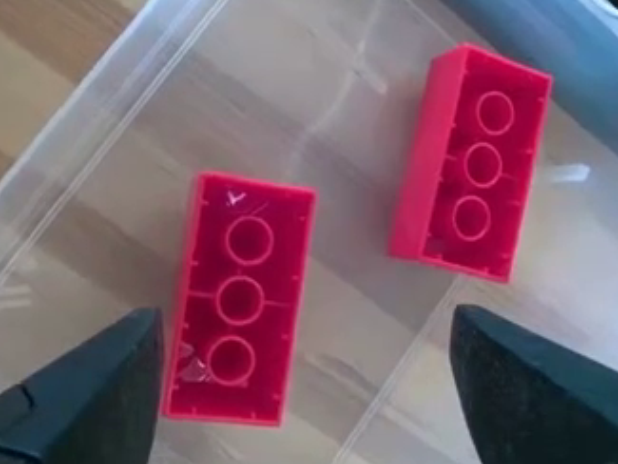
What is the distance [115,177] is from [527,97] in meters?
0.126

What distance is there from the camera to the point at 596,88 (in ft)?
0.701

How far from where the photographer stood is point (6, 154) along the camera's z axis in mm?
166

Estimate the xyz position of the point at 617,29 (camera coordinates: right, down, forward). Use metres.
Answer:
(0.085, -0.057, 0.178)

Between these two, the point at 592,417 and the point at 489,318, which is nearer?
the point at 592,417

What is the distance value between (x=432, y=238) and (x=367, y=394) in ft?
0.188

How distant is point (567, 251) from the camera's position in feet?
0.756

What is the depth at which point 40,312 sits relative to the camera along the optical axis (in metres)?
0.170

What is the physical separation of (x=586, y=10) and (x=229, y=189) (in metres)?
0.112

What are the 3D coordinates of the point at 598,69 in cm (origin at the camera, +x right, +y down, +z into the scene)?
(9.2, -5.2, 20.4)

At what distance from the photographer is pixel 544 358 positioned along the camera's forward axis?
0.086m

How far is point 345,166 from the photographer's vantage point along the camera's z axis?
20.0cm

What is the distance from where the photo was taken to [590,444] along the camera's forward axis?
0.237 ft

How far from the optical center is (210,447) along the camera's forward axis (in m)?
0.188

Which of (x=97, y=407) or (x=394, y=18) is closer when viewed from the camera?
(x=97, y=407)

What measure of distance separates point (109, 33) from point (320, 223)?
0.086 meters

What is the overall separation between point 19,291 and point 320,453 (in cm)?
10.7

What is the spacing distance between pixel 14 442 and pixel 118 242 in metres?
0.123

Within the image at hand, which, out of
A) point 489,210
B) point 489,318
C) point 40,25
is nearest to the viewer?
point 489,318

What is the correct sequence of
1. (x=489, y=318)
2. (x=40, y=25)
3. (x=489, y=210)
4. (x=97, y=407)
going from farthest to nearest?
(x=489, y=210) → (x=40, y=25) → (x=489, y=318) → (x=97, y=407)

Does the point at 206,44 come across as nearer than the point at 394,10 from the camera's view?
Yes

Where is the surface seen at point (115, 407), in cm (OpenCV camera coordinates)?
(-2.5, 2.2, 7.7)

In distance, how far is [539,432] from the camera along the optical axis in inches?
3.22
